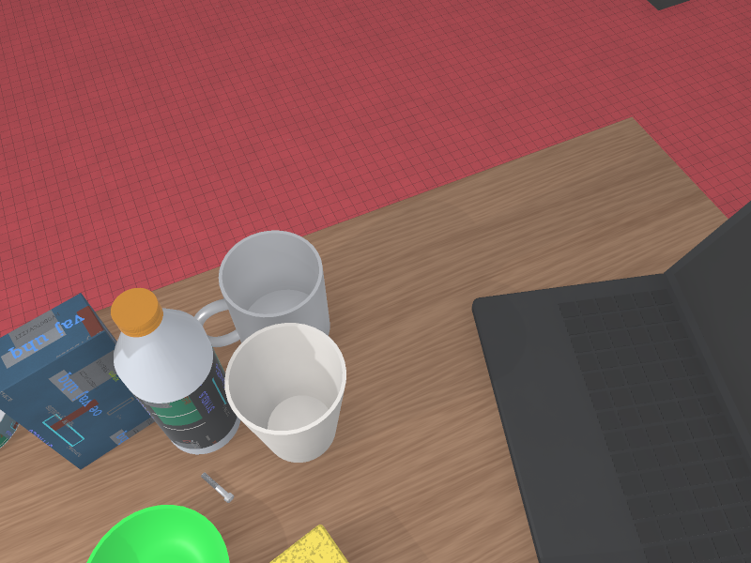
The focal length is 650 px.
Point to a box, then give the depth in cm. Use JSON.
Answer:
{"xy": [68, 384], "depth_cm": 47.4}

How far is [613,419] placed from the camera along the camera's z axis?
576mm

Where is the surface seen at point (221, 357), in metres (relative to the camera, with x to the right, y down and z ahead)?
(-0.148, 0.072, 0.625)

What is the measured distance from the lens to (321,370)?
0.552m

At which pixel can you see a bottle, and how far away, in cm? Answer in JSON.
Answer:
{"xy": [173, 372], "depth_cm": 45.3}

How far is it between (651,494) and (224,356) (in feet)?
1.303

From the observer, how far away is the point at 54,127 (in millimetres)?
1870

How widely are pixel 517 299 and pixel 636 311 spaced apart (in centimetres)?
11.5

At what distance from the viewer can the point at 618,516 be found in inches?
21.00

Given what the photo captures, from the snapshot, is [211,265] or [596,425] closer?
[596,425]

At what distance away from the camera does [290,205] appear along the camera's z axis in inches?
67.52

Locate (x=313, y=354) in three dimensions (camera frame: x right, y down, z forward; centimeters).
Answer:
(-5.2, 6.0, 54.0)

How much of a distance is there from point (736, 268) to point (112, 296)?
1372 millimetres

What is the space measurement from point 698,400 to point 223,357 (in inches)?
17.25

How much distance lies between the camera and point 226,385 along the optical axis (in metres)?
0.489

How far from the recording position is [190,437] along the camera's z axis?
0.537m

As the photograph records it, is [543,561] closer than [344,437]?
Yes

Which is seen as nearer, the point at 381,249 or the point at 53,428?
the point at 53,428

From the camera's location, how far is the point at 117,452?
0.575 m
